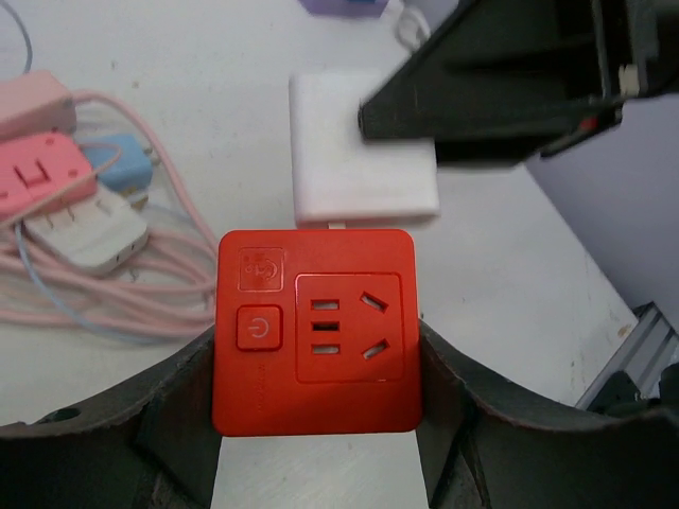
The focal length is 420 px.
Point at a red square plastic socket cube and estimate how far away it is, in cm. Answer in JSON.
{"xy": [316, 334], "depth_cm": 11.4}
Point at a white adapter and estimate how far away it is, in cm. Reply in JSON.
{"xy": [347, 179], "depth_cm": 14.5}
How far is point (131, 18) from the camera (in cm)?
42.2
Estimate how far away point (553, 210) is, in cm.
64.7
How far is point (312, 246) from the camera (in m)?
0.122
